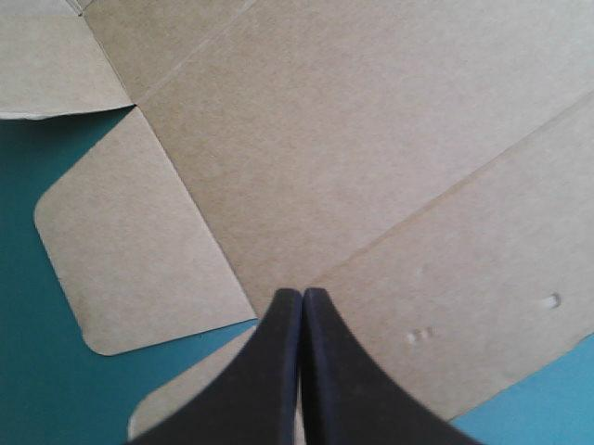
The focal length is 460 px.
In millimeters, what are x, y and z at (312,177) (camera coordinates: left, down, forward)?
(-10, -14, 275)

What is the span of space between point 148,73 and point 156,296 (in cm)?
15.6

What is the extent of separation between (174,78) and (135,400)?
0.21m

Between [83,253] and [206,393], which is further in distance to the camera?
[83,253]

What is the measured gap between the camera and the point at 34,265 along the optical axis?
30.4cm

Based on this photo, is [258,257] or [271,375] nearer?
[271,375]

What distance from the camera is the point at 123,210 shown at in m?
0.31

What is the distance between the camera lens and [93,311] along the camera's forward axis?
11.42 inches

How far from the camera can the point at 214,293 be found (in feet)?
0.94

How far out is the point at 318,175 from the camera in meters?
0.27

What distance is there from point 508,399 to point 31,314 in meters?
0.29

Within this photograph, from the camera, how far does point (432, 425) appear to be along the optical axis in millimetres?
64

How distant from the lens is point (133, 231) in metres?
0.30

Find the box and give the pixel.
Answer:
(371, 139)

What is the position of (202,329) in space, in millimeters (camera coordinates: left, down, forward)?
(57, 79, 282)

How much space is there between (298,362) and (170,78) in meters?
0.27

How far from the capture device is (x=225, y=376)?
78 millimetres
